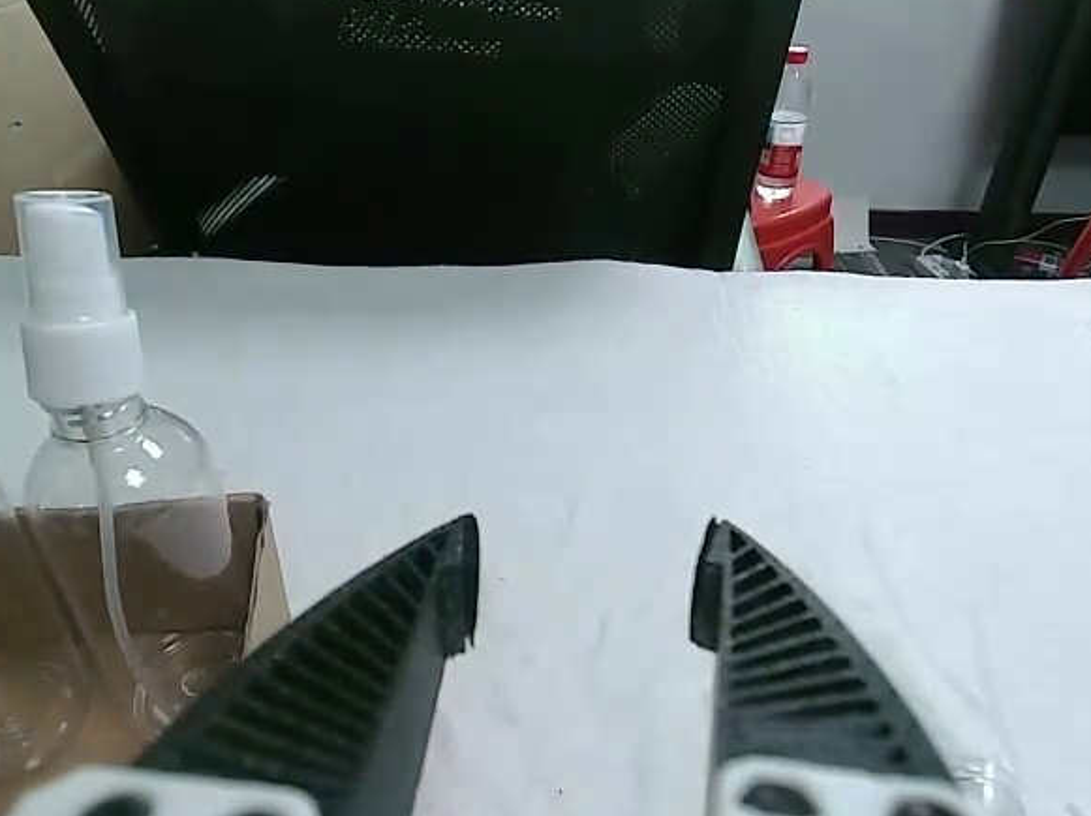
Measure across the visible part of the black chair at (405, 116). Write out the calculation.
Real size ≈ 45.2 cm
Endpoints: (92, 116), (768, 116)
Apparent size = 768 - 92 = 676 px
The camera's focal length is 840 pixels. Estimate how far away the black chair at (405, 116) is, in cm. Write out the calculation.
Distance from the camera = focal length × real size / apparent size = 840 × 45.2 / 676 = 56.2 cm
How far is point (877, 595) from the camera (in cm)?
27.6
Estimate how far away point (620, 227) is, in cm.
58.5
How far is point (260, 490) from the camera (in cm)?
31.7
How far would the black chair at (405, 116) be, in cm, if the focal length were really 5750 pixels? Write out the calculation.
Distance from the camera = focal length × real size / apparent size = 5750 × 45.2 / 676 = 384.5 cm
